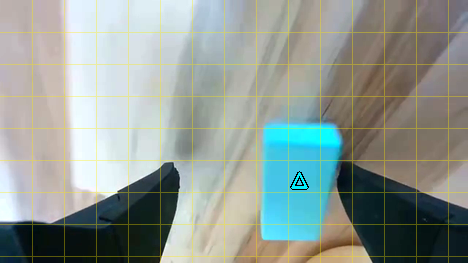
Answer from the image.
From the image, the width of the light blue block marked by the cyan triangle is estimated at 2.9 cm.
